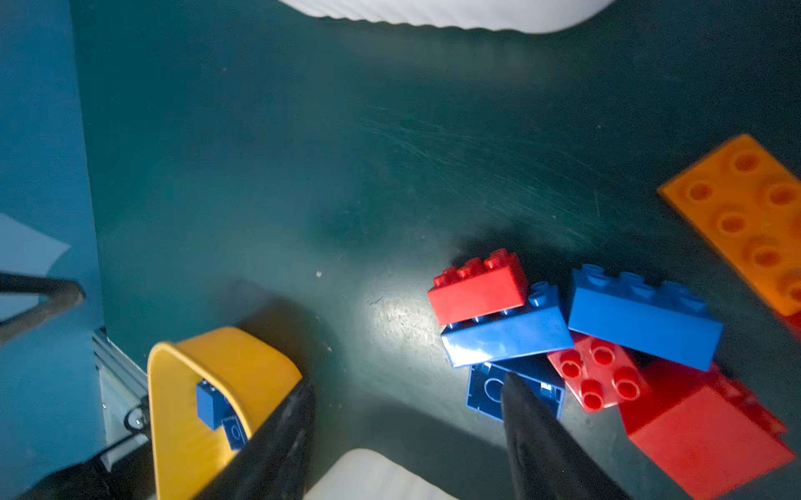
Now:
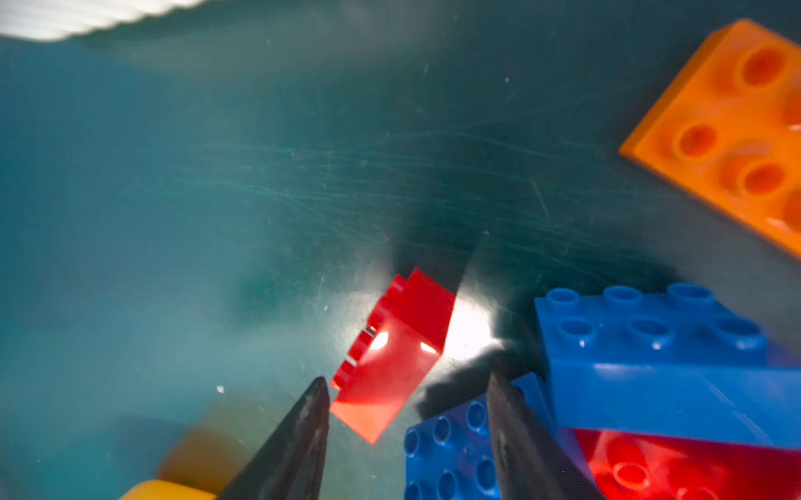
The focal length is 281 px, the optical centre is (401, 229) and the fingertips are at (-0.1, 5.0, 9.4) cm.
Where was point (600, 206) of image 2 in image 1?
[634, 220]
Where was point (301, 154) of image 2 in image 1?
[446, 132]
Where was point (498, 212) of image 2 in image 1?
[566, 206]
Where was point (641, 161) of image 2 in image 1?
[667, 198]
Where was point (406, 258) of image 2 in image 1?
[493, 218]
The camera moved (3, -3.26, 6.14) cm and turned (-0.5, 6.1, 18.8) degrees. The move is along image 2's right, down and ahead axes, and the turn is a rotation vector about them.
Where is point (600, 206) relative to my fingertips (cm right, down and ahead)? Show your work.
Match in image 1: (634, 220)
Lens distortion: small
With the camera's turn undone = (634, 220) rotated by (0.5, -6.1, -18.8) degrees = (574, 154)
Parallax in y = 154 - 206 = -52 px
Pixels from centre = 154 - 229 = -75 px
Depth = (focal length * move down - pixels from centre * move ahead) / parallax = (281 * (-3.26) - (-75) * 6.14) / (-52) = (-916.06 - (-460.5)) / (-52) = -455.56 / (-52) = 8.8 cm
Right of the camera = (x - centre x) * depth / focal length = (600 - 401) * 8.8 / 281 = 6.2 cm
Down from the camera = (y - centre y) * depth / focal length = (206 - 229) * 8.8 / 281 = -0.7 cm
From the fingertips = (right, down, depth) - fingertips = (6.2, -0.7, 8.8) - (-0.1, 5.0, 9.4) = (6.3, -5.7, -0.6) cm
Is that point where the fingertips would close? no
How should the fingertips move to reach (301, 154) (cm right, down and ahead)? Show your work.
Match in image 1: (446, 132)
Lens distortion: small
With the camera's turn undone = (446, 132) rotated by (0.5, -6.1, -18.8) degrees = (383, 125)
Parallax in x = 383 - 301 = 82 px
Pixels from centre = 383 - 401 = -18 px
Depth = (focal length * move right - pixels from centre * move ahead) / parallax = (281 * 3 - (-18) * 6.14) / 82 = (843 - (-110.52)) / 82 = 953.52 / 82 = 11.6 cm
Right of the camera: about -4.2 cm
Down from the camera: about -2.9 cm
From the fingertips = (right, down, depth) - fingertips = (-4.2, -2.9, 11.6) - (-0.1, 5.0, 9.4) = (-4.1, -7.9, 2.2) cm
Is that point where the fingertips would close? no
